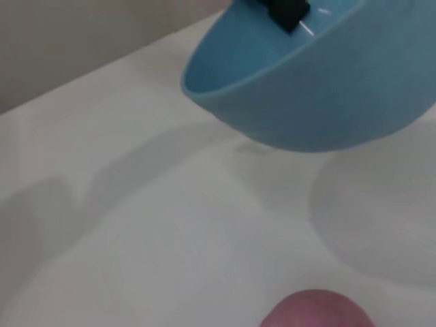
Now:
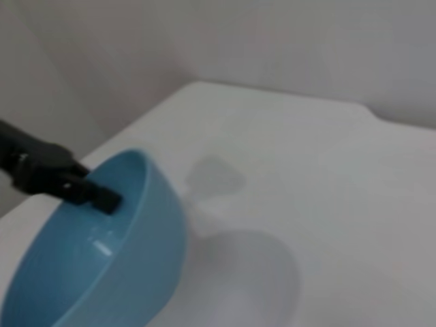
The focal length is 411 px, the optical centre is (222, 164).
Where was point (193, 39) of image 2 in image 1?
out of view
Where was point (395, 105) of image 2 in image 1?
out of view
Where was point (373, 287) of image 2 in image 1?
out of view
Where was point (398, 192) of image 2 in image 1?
out of view
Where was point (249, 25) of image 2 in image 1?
out of view
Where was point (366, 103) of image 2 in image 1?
out of view
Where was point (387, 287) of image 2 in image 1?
out of view
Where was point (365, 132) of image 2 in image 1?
out of view
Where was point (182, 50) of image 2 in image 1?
out of view
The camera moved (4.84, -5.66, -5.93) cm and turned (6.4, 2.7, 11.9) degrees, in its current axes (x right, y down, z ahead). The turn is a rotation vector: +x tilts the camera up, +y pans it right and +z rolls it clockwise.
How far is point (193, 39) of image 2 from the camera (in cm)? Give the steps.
Match in image 1: out of view, so can't triangulate
Depth ≈ 69.6 cm
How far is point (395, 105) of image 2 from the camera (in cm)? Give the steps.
Match in image 1: out of view, so can't triangulate
Depth ≈ 47.7 cm
